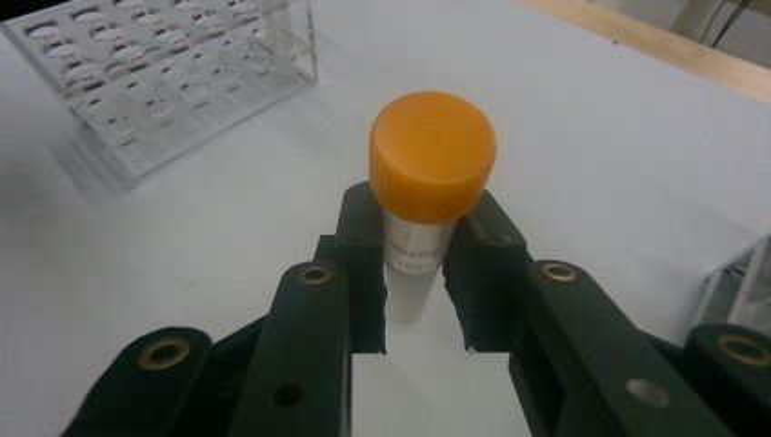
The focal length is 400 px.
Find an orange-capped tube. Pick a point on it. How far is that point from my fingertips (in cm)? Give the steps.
Where the fingertips would meet: pixel (415, 248), depth: about 11.2 cm
Orange-capped tube: pixel (428, 195), depth: about 7.5 cm
Ahead = object depth - fingertip depth = 7.5 - 11.2 = -3.7 cm
Right of the fingertips: about -0.1 cm
Down from the fingertips: about -1.3 cm
Distance = sqrt(ahead^2 + right^2 + down^2) = sqrt((-3.7)^2 + (-0.1)^2 + (-1.3)^2) = 3.9 cm
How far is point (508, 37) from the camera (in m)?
0.352
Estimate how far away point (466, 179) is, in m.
0.073
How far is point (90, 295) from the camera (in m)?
0.202
